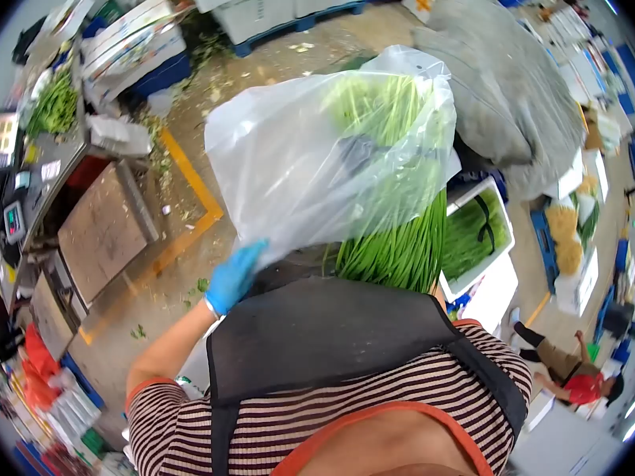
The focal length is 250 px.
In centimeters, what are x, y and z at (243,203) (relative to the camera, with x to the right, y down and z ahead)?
(-13.4, -6.2, 42.5)

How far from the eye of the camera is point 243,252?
43.5 centimetres

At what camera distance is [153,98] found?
1.18 metres

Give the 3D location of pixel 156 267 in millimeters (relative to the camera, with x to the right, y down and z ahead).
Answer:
(-1063, 195, 1348)

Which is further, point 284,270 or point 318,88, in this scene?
point 284,270

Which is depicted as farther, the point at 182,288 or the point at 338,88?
the point at 182,288

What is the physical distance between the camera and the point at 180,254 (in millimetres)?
1386

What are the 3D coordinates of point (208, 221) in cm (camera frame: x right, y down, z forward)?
(-65.7, -9.8, 137.8)

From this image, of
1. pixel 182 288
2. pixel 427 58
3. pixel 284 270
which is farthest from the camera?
pixel 182 288

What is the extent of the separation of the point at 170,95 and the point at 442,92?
1.71 metres

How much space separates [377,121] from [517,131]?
620 millimetres

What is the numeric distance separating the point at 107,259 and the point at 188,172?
773 mm

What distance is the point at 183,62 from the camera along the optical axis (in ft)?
3.89

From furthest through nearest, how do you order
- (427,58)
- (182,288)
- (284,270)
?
(182,288) > (284,270) > (427,58)

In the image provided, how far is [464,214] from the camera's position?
111.5 cm

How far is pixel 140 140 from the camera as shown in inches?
40.99

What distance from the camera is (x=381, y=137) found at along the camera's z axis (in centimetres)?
32.4

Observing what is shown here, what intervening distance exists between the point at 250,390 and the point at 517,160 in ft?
3.06

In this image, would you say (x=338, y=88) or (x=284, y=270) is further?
(x=284, y=270)

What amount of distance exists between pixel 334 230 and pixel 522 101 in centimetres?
93.1

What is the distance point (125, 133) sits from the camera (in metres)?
0.92

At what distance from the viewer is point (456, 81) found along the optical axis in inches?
21.07

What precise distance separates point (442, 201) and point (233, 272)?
38.7cm
